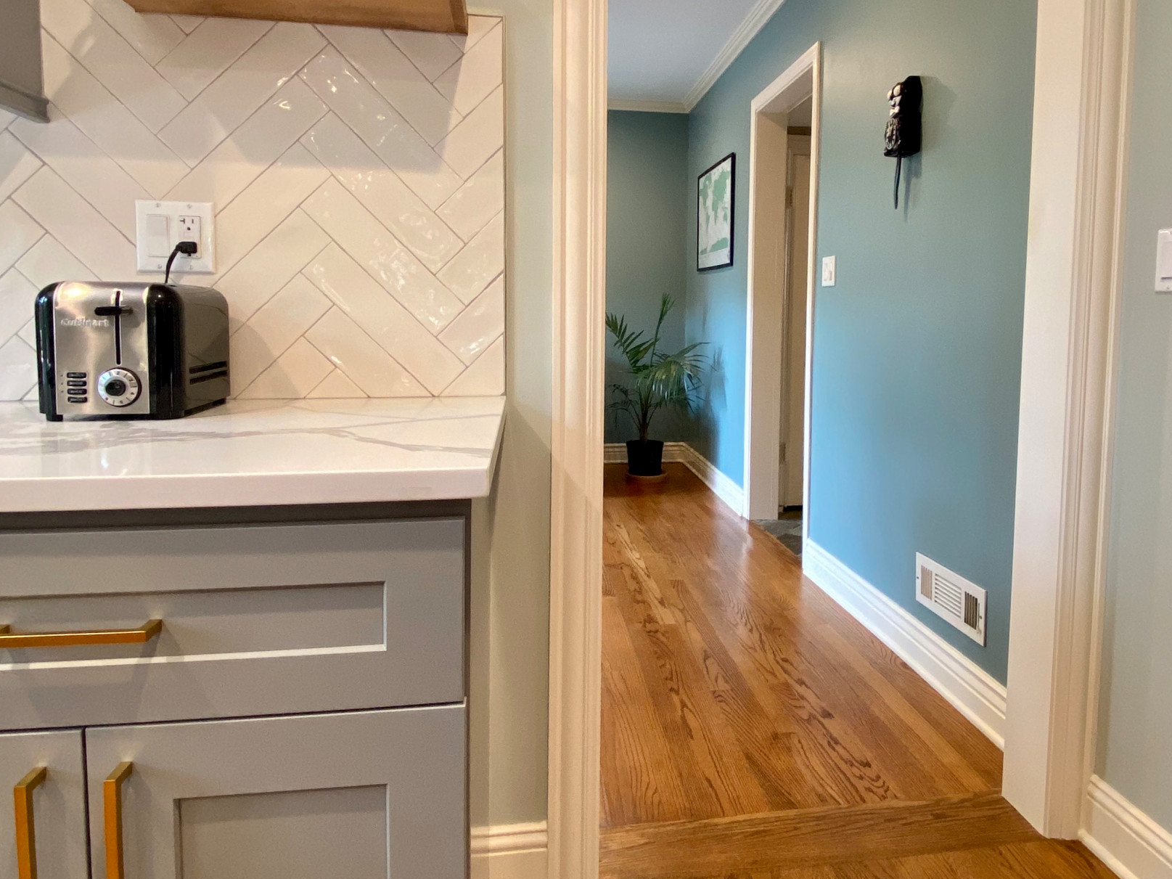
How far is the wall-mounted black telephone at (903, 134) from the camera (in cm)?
235.4
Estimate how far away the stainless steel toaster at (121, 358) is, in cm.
108.7
